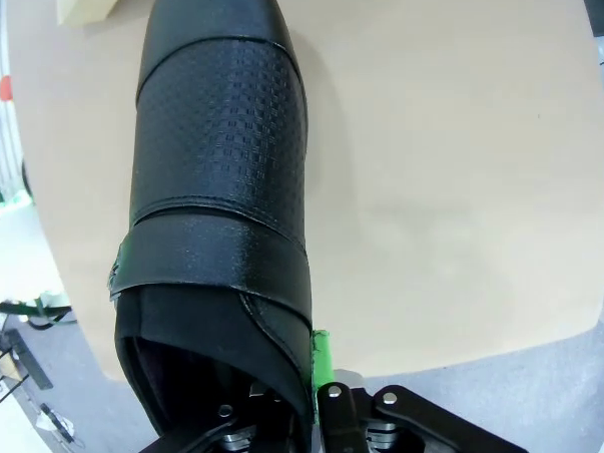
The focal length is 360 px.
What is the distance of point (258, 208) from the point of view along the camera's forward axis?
10.4 cm

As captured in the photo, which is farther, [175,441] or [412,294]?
[412,294]

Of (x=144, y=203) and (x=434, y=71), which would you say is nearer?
(x=144, y=203)

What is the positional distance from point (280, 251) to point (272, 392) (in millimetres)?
42

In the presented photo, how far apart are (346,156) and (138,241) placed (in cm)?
20.7

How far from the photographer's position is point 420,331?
1.016 ft

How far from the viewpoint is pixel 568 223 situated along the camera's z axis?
0.260 m

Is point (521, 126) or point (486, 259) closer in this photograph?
point (521, 126)

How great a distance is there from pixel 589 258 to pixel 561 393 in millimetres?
1566

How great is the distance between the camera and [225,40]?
110 millimetres

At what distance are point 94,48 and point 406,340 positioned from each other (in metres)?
0.408

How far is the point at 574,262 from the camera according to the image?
267 mm

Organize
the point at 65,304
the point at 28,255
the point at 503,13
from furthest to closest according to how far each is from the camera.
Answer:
the point at 65,304, the point at 28,255, the point at 503,13

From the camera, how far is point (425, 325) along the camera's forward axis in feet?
1.009

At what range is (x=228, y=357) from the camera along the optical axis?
0.087 meters

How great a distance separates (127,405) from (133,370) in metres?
2.101

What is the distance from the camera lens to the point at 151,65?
0.390ft

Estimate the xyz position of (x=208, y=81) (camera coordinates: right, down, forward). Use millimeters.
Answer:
(-30, -46, 107)

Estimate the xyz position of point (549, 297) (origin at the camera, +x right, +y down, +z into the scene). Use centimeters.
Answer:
(23.2, 6.5, 28.1)

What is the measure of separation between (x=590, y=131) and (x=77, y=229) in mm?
508

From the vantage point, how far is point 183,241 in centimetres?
9.3

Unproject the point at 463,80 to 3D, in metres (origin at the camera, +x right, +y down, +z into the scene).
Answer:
(0.123, -0.113, 0.245)

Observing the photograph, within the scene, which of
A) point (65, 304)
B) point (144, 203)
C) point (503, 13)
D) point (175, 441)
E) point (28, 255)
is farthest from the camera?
point (65, 304)
